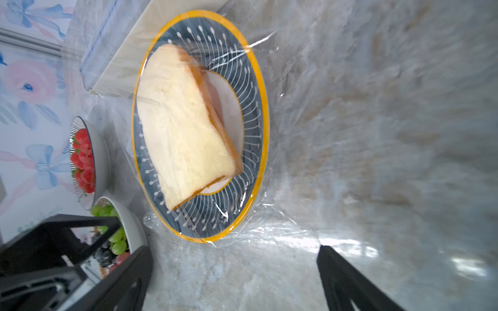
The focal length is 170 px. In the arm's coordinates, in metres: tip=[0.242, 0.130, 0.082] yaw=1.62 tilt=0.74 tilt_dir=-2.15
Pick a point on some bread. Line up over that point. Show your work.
Bread: pixel (194, 156)
Where the gripper would land: (289, 213)
Error right in the picture ≈ -0.079 m
Error up in the picture ≈ 0.046 m
Picture right, in the arm's axes = (cos(yaw), sin(yaw)) = (cos(1.62), sin(1.62)) = (-0.049, 0.999)
Picture up, in the arm's axes = (-sin(yaw), cos(yaw)) = (-0.999, -0.049)
Move = error right × picture right + error up × picture up = -0.079 × (-0.049, 0.999) + 0.046 × (-0.999, -0.049) = (-0.042, -0.081) m
Goal = tip + move = (0.242, 0.130) + (-0.042, -0.081) = (0.200, 0.049) m
Distance to move = √((-0.042)² + (-0.081)²) = 0.091 m
Lined up already (within 0.02 m)? 0.091 ≥ 0.02, so no
